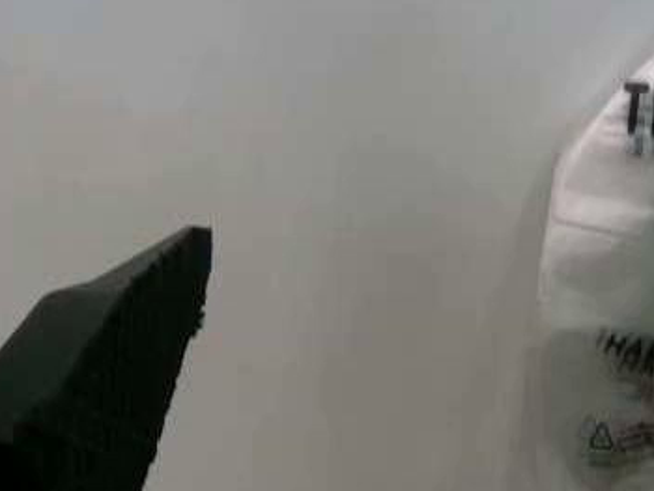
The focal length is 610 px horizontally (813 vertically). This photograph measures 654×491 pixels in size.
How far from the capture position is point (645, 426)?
0.456m

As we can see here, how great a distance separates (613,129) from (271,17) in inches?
10.91

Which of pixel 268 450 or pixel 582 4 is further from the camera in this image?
pixel 268 450

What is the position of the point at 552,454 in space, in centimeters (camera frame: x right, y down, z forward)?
(17.8, 12.3, 45.7)

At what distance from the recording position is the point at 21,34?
1.773 ft

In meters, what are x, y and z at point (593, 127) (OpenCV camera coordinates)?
(0.206, -0.068, 0.444)

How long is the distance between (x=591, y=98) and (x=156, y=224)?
373mm

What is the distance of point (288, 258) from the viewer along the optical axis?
52.7 centimetres

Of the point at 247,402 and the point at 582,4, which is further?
the point at 247,402

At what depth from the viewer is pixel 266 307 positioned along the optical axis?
0.538 meters

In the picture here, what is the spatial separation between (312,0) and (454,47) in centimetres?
11.7

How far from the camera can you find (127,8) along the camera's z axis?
51.9 centimetres

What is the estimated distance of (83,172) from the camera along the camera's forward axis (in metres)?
0.550

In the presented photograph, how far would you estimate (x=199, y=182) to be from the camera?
532mm

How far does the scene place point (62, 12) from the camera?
530mm

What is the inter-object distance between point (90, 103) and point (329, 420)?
11.39 inches

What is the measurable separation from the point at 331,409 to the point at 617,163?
0.286 meters

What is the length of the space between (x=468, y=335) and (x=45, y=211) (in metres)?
0.378

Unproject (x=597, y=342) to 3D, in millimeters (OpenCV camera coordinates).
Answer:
(210, 57, 447)

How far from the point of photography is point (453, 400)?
0.520 meters
